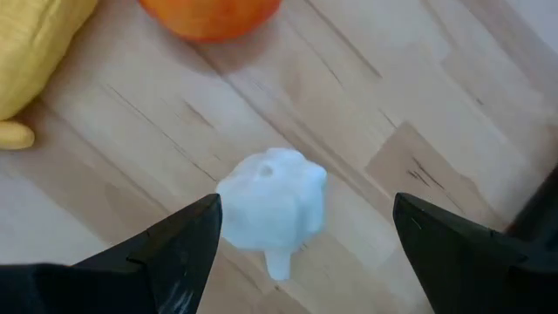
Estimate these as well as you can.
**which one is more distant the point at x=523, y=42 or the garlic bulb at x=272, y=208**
The point at x=523, y=42

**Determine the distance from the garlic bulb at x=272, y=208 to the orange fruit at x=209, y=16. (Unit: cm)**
9.1 centimeters

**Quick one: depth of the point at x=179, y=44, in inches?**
6.5 inches

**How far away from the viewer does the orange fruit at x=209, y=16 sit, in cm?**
12.3 centimeters

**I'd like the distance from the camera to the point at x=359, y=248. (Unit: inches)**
7.0 inches

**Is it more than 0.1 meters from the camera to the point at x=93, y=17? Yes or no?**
Yes

